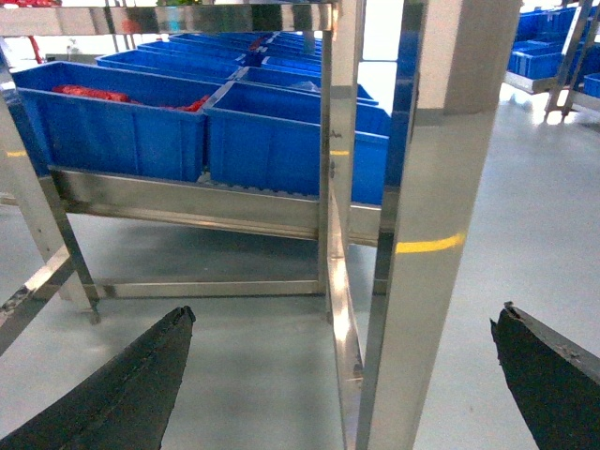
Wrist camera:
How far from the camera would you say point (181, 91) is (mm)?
1071 millimetres

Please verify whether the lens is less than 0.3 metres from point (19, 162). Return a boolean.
false

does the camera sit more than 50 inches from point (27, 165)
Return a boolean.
false

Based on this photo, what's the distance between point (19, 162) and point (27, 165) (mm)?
15 millimetres

